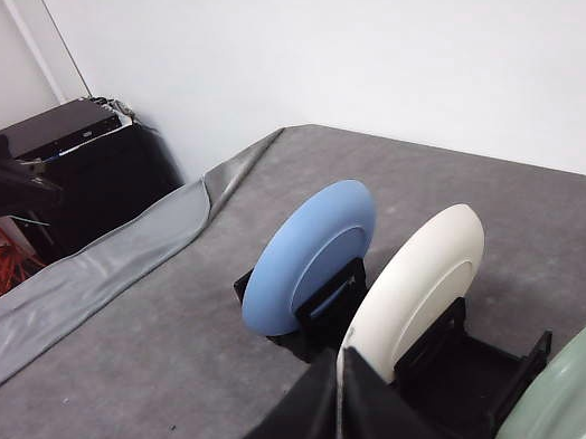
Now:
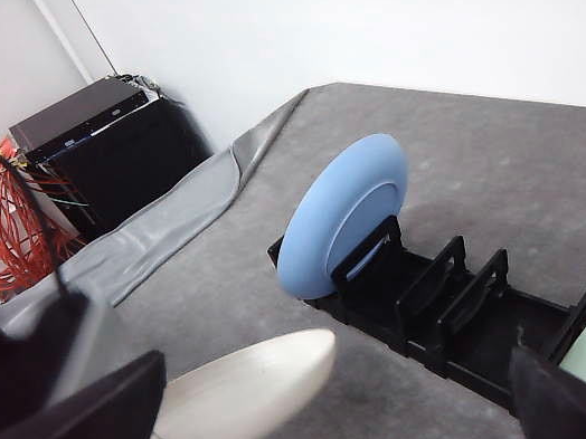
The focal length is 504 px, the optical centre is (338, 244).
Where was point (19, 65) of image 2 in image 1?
out of view
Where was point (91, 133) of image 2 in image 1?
[59, 153]
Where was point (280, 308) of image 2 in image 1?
[241, 343]
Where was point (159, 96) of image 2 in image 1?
[133, 122]
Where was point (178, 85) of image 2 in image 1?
[152, 112]
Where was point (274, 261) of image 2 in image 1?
[239, 296]
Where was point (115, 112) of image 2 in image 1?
[86, 134]
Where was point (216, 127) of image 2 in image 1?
[188, 156]
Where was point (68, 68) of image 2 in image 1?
[42, 86]
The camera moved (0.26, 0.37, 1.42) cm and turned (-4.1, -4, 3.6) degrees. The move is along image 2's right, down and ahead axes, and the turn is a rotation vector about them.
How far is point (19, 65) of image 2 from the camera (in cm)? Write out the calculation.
Same point in image 1: out of view, so can't triangulate
Estimated depth ≈ 206.0 cm
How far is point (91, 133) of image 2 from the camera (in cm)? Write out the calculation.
Same point in image 1: (59, 153)
Lens distortion: small
Corrected for the turn = (59, 153) rotated by (4.1, 4, -3.6) degrees = (94, 136)
Disparity in x = 94 - 91 = 3 px, too small to triangulate
Estimated depth ≈ 169.1 cm
